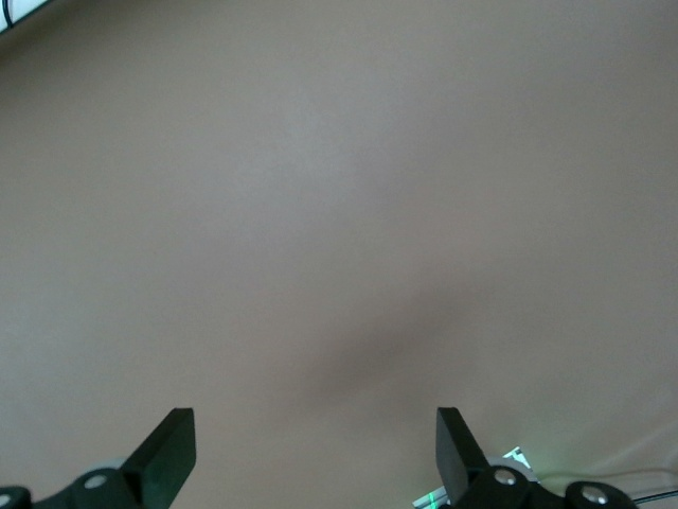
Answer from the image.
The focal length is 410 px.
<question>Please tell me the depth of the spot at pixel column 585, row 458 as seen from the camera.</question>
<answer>Around 64.7 centimeters.</answer>
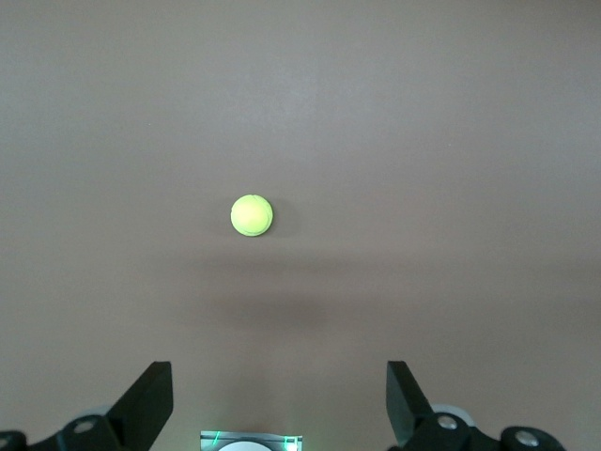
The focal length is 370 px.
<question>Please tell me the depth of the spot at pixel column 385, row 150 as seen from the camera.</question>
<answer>Around 59.9 centimeters.</answer>
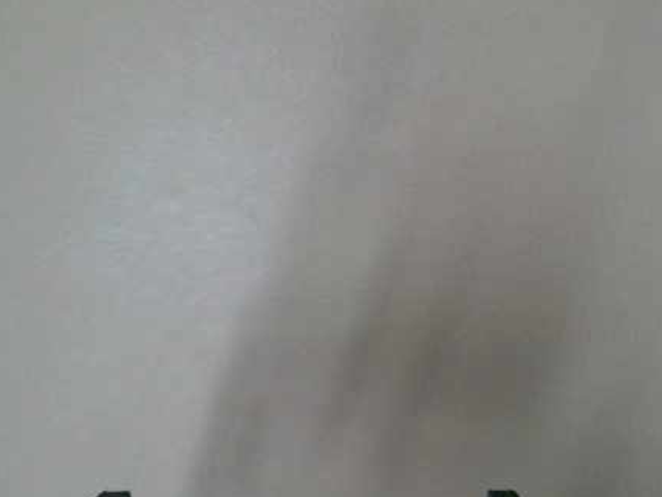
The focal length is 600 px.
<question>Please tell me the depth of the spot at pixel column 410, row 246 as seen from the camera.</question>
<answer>Around 25.0 centimeters.</answer>
